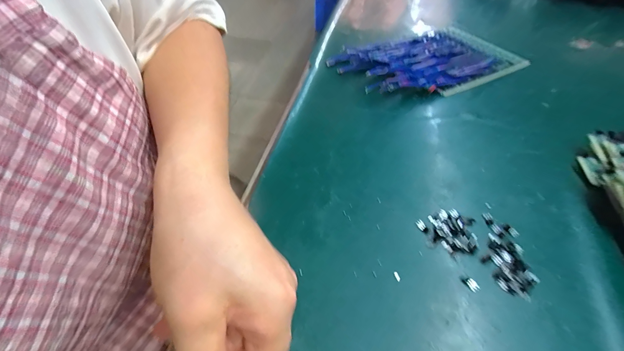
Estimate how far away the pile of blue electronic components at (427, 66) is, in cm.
46.2
